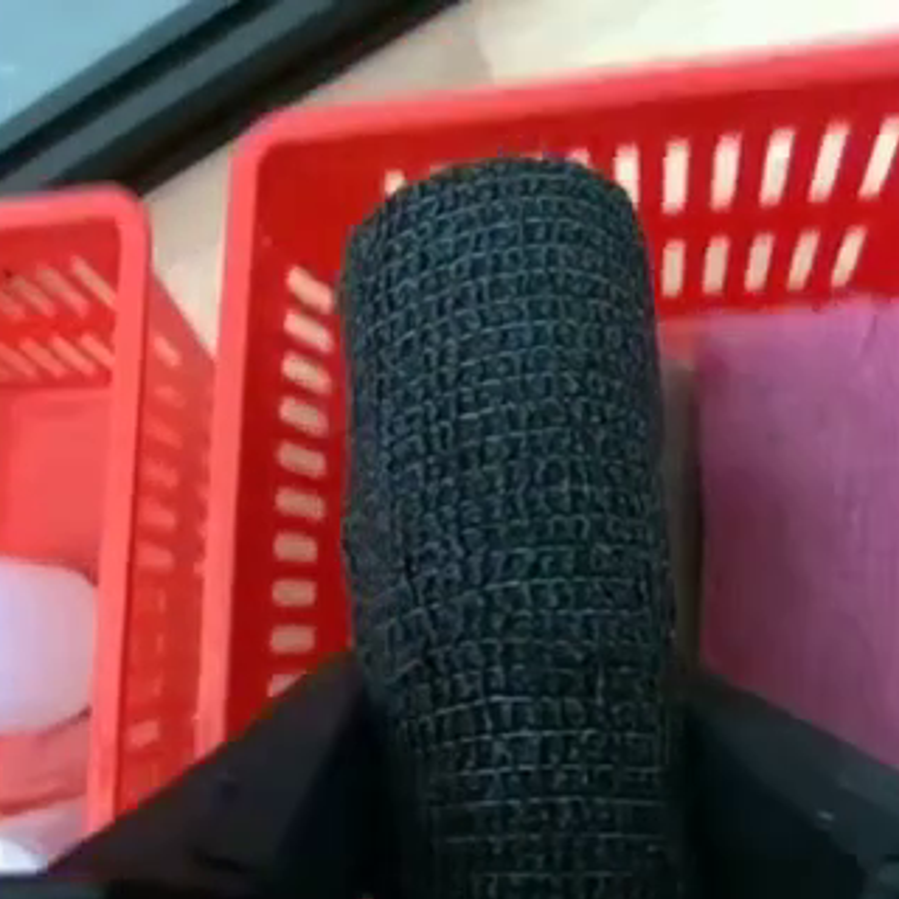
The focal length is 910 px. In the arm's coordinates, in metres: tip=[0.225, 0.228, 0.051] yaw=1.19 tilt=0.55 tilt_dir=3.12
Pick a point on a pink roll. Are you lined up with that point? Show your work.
Pink roll: pixel (872, 535)
Spot straight below the gripper: (498, 674)
Gap right in the picture ≈ 0.043 m
Gap up in the picture ≈ 0.015 m
Picture right, in the arm's axes = (cos(yaw), sin(yaw)) = (cos(1.19), sin(1.19)) = (0.372, 0.928)
Picture up, in the arm's axes = (-sin(yaw), cos(yaw)) = (-0.928, 0.372)
Move = gap right × picture right + gap up × picture up = 0.043 × (0.372, 0.928) + 0.015 × (-0.928, 0.372) = (0.002, 0.045) m
Goal = tip + move = (0.225, 0.228) + (0.002, 0.045) = (0.227, 0.273) m
Distance to move = √(0.002² + 0.045²) = 0.045 m
Lined up (within 0.02 m)? 0.045 ≥ 0.02, so no
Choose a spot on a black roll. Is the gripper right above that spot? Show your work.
Black roll: pixel (507, 507)
Spot straight below the gripper: (498, 674)
Gap right in the picture ≈ 0.004 m
Gap up in the picture ≈ 0.016 m
Picture right, in the arm's axes = (cos(yaw), sin(yaw)) = (cos(1.19), sin(1.19)) = (0.372, 0.928)
Picture up, in the arm's axes = (-sin(yaw), cos(yaw)) = (-0.928, 0.372)
Move = gap right × picture right + gap up × picture up = 0.004 × (0.372, 0.928) + 0.016 × (-0.928, 0.372) = (-0.013, 0.010) m
Goal = tip + move = (0.225, 0.228) + (-0.013, 0.010) = (0.212, 0.238) m
Distance to move = √((-0.013)² + 0.010²) = 0.016 m
Lined up (within 0.02 m)? 0.016 < 0.02, so yes
